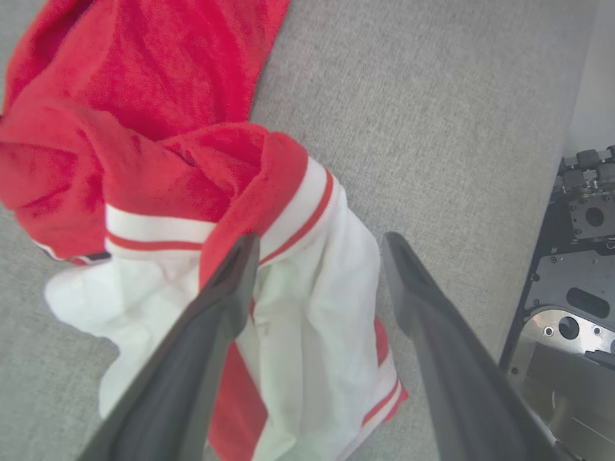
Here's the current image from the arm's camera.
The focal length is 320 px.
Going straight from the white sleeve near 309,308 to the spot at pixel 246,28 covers 135 millimeters.
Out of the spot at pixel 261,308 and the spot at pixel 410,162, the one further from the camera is the spot at pixel 410,162.
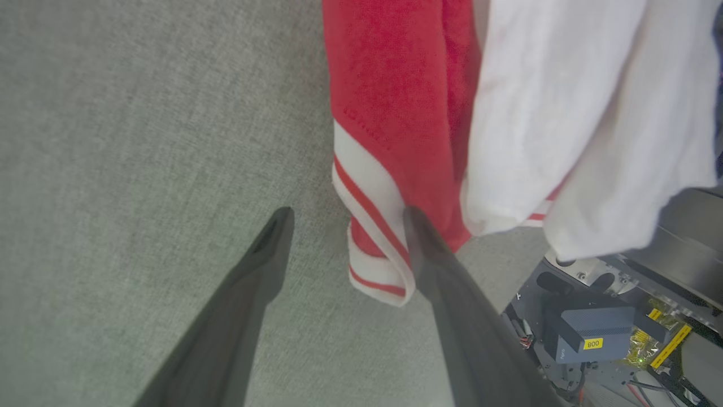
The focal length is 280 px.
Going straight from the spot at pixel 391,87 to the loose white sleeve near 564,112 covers 55 millimeters.
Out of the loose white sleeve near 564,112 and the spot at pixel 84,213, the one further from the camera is the spot at pixel 84,213.
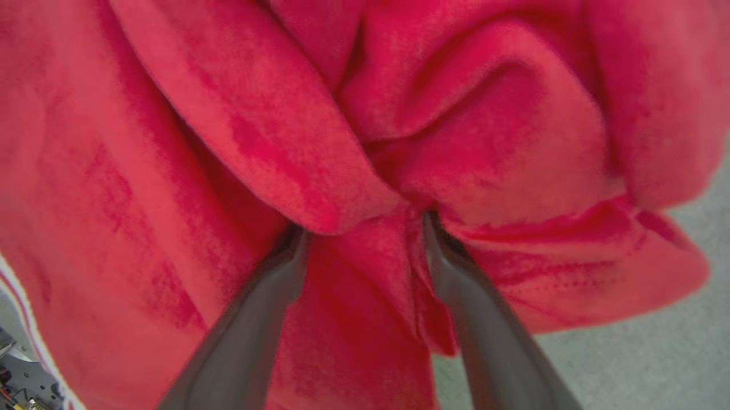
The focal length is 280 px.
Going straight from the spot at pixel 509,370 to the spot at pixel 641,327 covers 103 millimeters.
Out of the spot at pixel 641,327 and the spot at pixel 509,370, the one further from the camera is the spot at pixel 641,327.
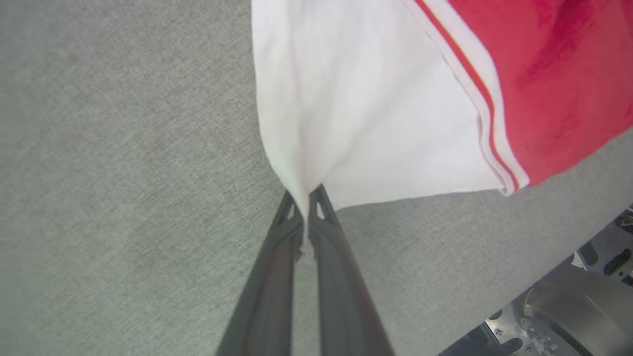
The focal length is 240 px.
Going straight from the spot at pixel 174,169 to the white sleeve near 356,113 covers 101 millimeters.
